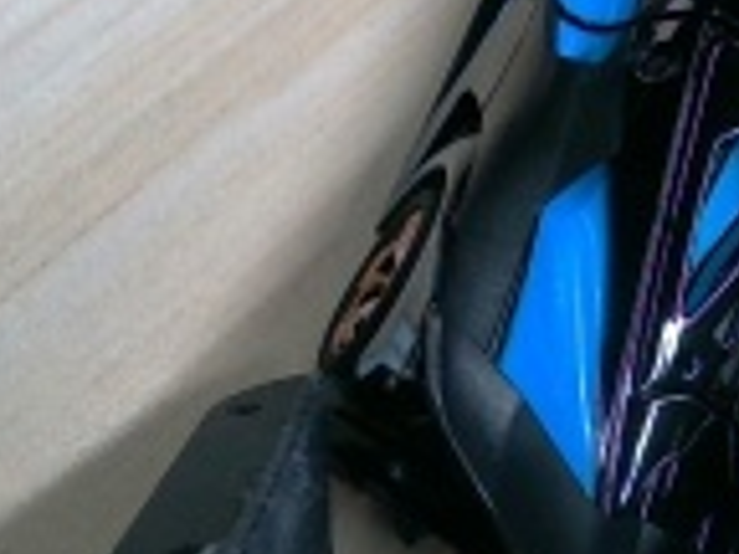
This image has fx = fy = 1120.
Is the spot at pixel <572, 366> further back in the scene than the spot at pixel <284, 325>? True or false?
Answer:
false
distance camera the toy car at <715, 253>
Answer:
approximately 9.2 cm
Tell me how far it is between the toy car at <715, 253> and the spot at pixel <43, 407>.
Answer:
approximately 6.2 cm
